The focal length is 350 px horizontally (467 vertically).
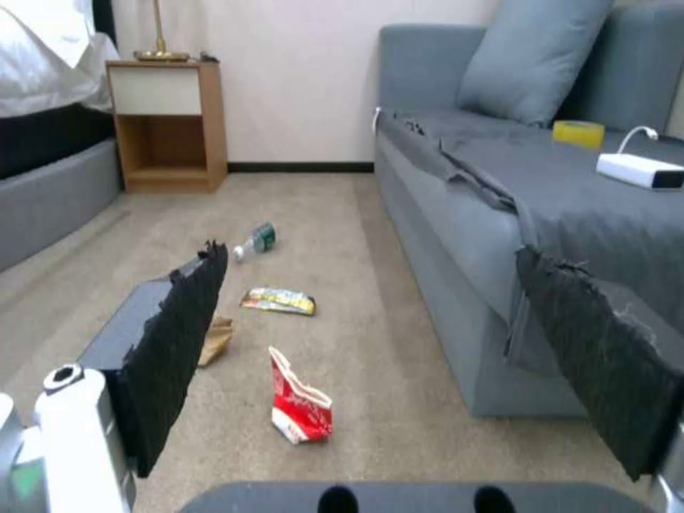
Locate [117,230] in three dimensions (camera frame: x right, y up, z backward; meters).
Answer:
(-0.845, 0.075, -1.296)

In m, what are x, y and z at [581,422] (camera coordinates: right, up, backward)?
(0.443, -0.232, -0.644)

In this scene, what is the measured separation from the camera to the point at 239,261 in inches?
44.09

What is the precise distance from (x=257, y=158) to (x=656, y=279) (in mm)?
1781

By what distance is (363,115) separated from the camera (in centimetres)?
192.0

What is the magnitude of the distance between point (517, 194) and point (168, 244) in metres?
1.116

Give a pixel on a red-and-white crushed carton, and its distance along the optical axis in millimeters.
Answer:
[298, 409], 633 millimeters

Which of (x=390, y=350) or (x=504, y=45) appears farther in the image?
(x=504, y=45)

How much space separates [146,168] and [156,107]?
0.300 m

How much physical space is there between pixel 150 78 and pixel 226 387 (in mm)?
1266

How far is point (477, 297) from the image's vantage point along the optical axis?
598 mm

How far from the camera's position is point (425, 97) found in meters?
1.736

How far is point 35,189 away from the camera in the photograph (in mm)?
1119

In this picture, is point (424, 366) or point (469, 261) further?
point (424, 366)

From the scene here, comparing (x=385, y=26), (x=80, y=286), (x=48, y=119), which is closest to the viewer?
(x=80, y=286)

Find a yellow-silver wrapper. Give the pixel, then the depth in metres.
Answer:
(279, 300), 0.925 metres

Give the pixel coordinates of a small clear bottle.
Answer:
(255, 240)

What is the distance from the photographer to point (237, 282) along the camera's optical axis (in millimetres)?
1017

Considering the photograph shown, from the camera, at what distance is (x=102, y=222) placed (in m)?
1.354

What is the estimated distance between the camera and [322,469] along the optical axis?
567mm
